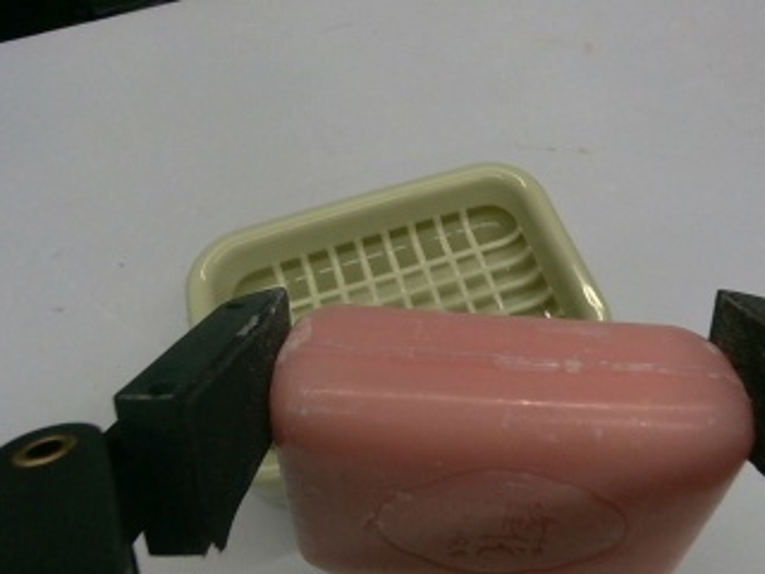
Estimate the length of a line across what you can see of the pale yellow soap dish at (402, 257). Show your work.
Real span ≈ 11.8 cm
Edge pixels: (208, 246), (571, 242)
Apparent span = sqrt((571 - 208)^2 + (246 - 242)^2) = 363 px
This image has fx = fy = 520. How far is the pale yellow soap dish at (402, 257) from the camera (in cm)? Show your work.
Depth = focal length * real span / apparent span = 520 * 11.8 / 363 = 16.9 cm
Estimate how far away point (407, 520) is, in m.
0.079
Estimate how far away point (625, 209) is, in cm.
21.3
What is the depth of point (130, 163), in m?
0.230
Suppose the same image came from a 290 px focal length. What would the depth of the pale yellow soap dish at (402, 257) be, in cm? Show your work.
Depth = focal length * real span / apparent span = 290 * 11.8 / 363 = 9.4 cm
